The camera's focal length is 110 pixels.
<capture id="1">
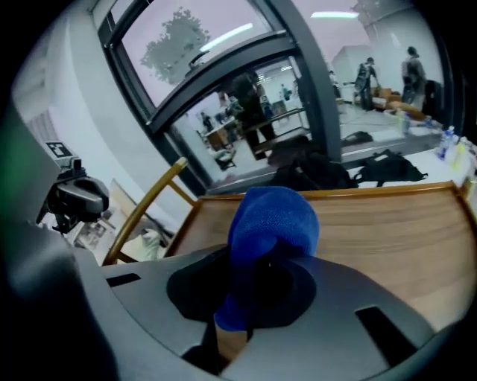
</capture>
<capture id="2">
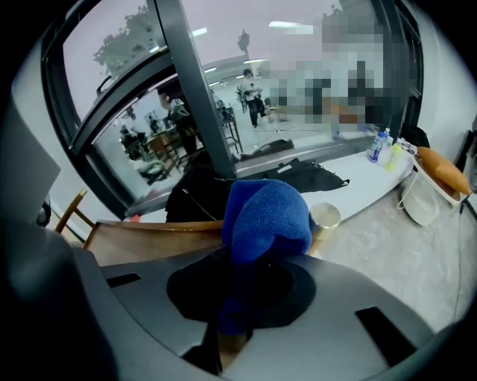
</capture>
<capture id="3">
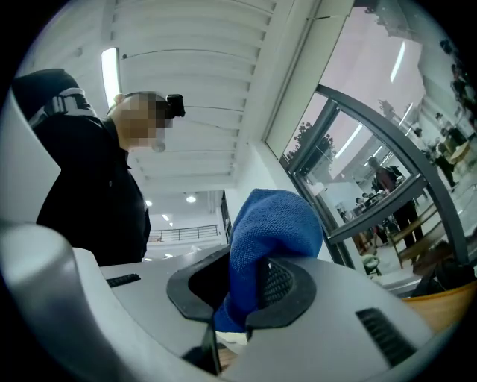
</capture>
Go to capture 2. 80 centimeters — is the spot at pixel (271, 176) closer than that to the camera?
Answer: Yes.
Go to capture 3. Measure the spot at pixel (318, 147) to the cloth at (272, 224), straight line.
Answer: Around 119 centimeters.
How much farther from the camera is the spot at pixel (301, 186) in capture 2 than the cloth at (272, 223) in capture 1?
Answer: 41 centimeters.
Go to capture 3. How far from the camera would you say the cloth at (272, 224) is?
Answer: Around 8 centimeters.
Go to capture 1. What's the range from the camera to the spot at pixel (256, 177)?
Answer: Around 76 centimeters.
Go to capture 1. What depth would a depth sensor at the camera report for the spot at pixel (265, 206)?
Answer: Around 9 centimeters.
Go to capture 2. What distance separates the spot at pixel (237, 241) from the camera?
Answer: Around 8 centimeters.
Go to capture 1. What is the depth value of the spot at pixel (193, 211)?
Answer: Around 33 centimeters.
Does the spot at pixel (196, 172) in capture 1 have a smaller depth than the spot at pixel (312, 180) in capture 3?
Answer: Yes.
